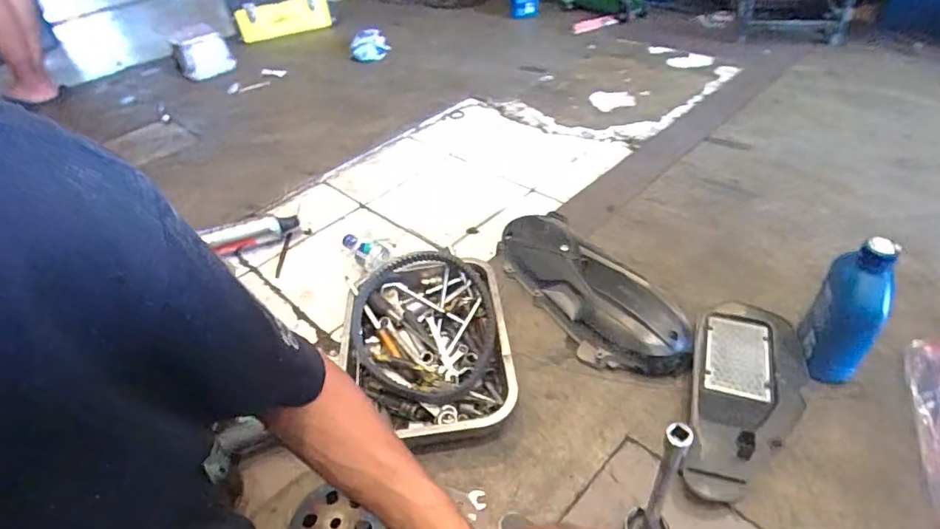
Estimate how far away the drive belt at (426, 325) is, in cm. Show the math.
Endpoints: (425, 250), (424, 403)
Real span ≈ 25.8 cm
Apparent span = √((425 − 424)² + (403 − 250)²) = 153 px
Focal length ≈ 500 px
Distance from the camera = focal length × real span ÷ apparent span = 500 × 25.8 ÷ 153 = 84.3 cm
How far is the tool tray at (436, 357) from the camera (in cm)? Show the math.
Endpoints: (428, 249), (428, 443)
Real span ≈ 33.0 cm
Apparent span = 443 − 249 = 194 px
Distance from the camera = focal length × real span ÷ apparent span = 500 × 33.0 ÷ 194 = 85.1 cm
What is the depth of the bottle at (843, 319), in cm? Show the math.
Endpoints: (888, 238), (813, 378)
Real span ≈ 23.2 cm
Apparent span = √((888 − 813)² + (378 − 238)²) = 159 px
Distance from the camera = focal length × real span ÷ apparent span = 500 × 23.2 ÷ 159 = 73.0 cm
